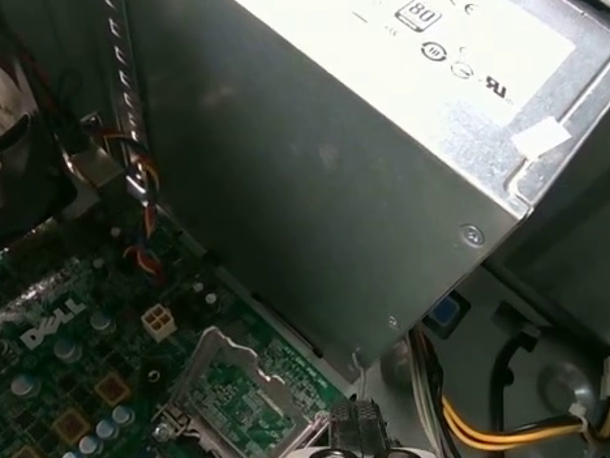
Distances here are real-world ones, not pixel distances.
point-to-point distance the spot at (x=317, y=154)–the spot at (x=574, y=360): 20 cm
point-to-point distance the spot at (x=497, y=154)–the spot at (x=460, y=125): 1 cm
point-to-point distance the spot at (x=544, y=183)–the spot at (x=200, y=384): 16 cm
viewer distance to the spot at (x=497, y=154): 11 cm
camera-to-spot at (x=574, y=360) distance: 26 cm
the spot at (x=460, y=125) camera range: 11 cm
foreground pick, the spot at (x=544, y=183) vs the spot at (x=183, y=200): the spot at (x=544, y=183)
